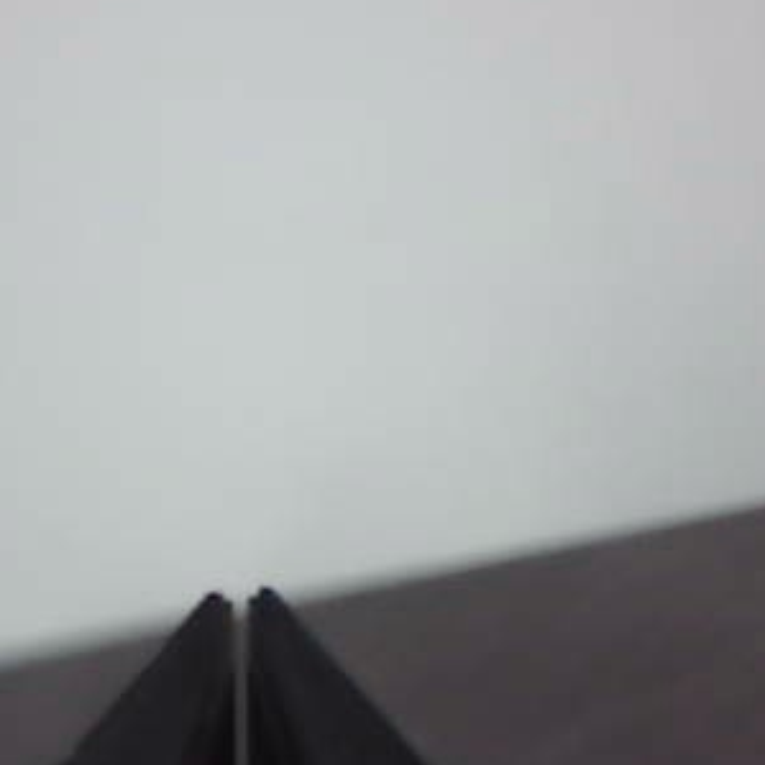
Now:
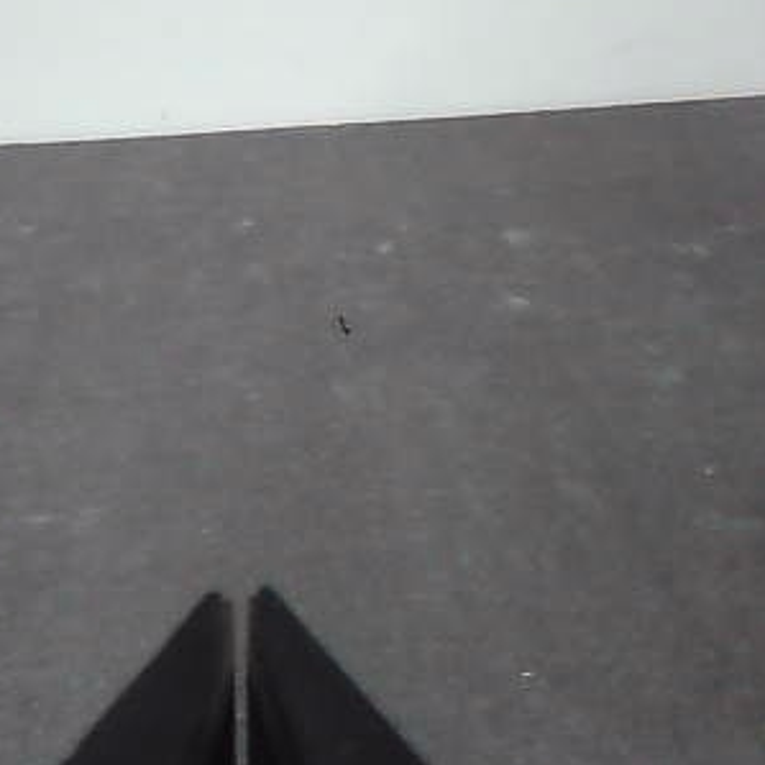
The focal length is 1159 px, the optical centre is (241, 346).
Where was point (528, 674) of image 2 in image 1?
out of view
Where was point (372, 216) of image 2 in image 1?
hidden
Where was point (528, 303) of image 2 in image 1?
out of view
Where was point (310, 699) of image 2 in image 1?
on the gripper
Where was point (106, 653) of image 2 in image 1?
out of view
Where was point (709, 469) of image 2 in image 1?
out of view
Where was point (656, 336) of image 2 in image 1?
out of view
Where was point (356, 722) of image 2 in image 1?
on the gripper
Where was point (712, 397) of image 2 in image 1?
out of view
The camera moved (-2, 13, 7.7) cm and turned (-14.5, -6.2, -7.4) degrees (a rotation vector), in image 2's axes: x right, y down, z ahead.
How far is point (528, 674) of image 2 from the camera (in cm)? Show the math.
Match in image 1: out of view, so can't triangulate
Depth by eye ≈ 30.6 cm
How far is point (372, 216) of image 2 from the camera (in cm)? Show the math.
Match in image 1: hidden, so can't triangulate
Depth by eye ≈ 59.8 cm
